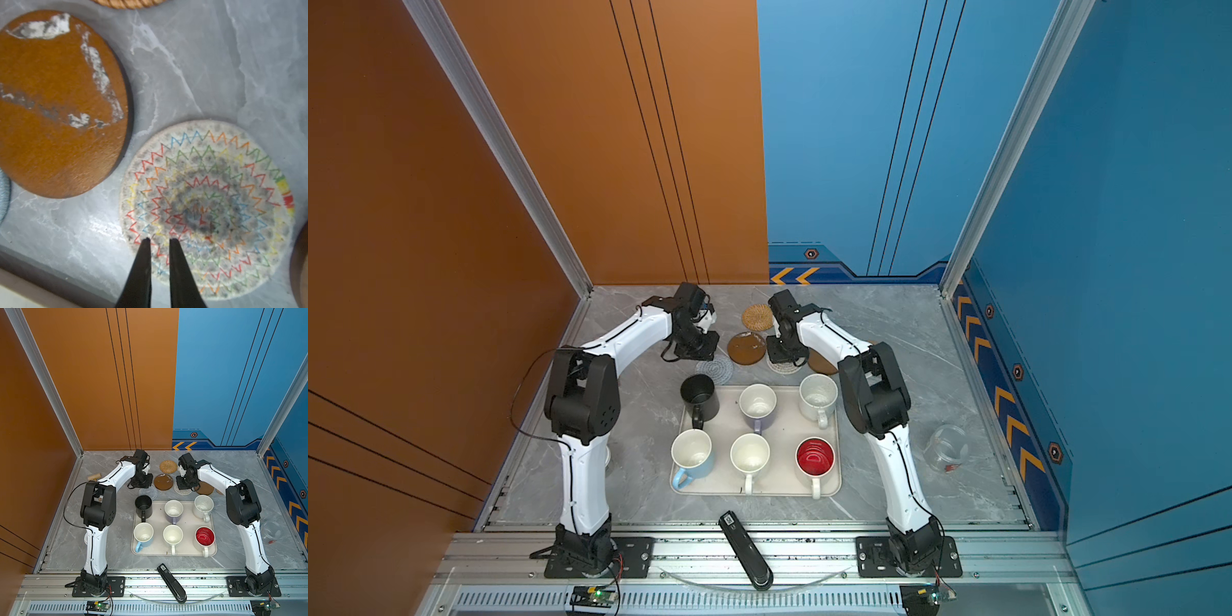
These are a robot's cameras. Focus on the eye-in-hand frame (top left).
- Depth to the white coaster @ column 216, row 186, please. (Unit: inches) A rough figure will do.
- Approximately 4 inches.
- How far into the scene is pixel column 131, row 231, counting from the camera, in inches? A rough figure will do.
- Approximately 5 inches.
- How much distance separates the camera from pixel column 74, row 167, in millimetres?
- Approximately 115 millimetres.
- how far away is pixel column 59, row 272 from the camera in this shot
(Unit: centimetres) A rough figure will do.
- Approximately 15 centimetres.
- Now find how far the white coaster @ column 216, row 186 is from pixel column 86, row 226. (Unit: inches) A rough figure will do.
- Approximately 4 inches.
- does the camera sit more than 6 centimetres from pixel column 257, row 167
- Yes.
